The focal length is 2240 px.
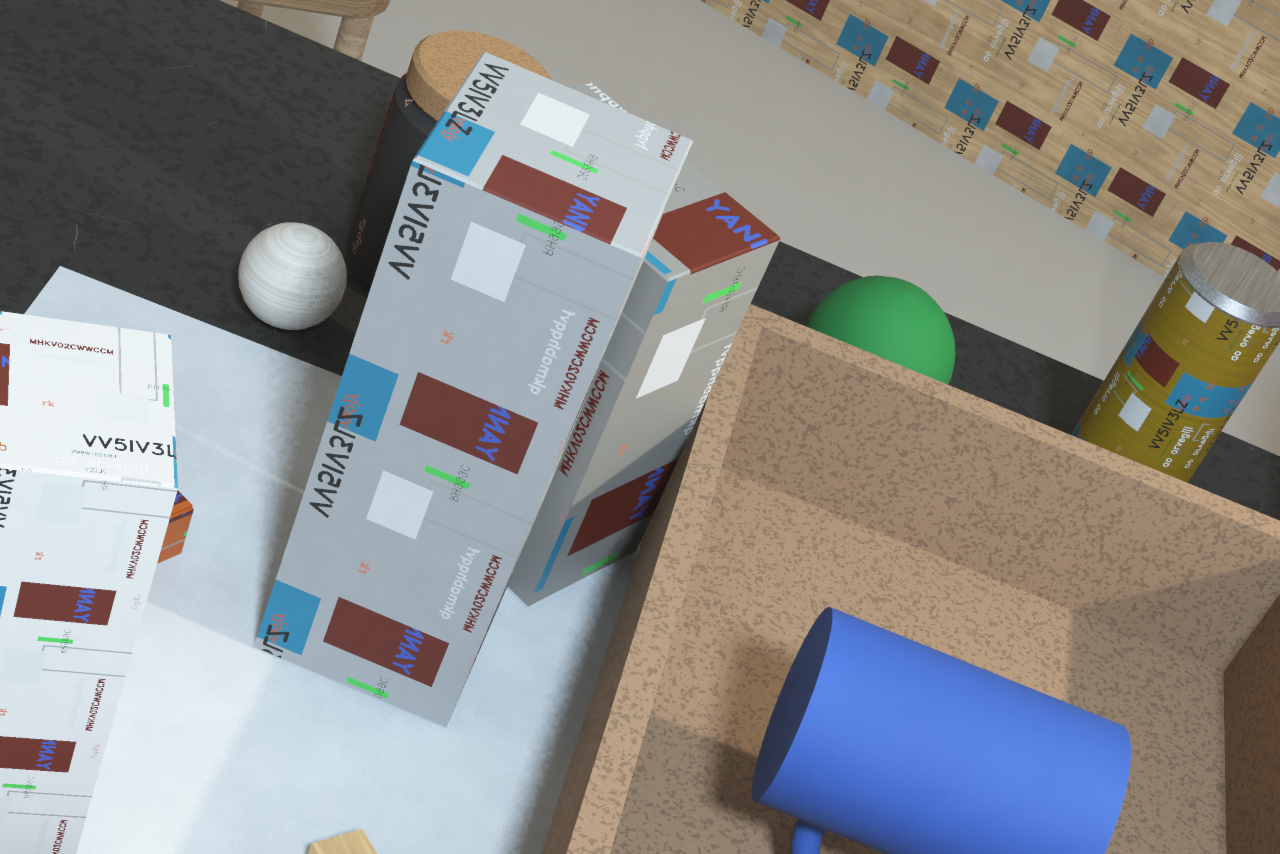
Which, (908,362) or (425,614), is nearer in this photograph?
(425,614)

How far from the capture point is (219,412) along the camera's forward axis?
2.793 ft

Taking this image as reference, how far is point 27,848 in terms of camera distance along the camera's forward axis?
61.2 centimetres

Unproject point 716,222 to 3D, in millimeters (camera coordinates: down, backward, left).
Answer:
(-70, -768, -26)

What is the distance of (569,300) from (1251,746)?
0.369 metres

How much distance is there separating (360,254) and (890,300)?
8.79 inches

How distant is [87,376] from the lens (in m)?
0.551

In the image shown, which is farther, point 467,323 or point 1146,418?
point 1146,418

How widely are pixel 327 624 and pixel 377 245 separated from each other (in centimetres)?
22.0

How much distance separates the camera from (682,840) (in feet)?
2.500

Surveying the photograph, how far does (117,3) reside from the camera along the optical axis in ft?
3.416

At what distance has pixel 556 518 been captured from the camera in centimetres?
80.2

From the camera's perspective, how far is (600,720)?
2.357ft

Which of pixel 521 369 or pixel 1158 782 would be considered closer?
pixel 521 369

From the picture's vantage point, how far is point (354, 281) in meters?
0.942

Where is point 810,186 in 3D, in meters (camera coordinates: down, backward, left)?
(-0.319, -2.972, -0.226)

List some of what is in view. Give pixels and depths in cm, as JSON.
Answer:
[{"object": "can", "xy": [1188, 360], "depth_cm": 91.5}]

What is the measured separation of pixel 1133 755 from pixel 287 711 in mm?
335
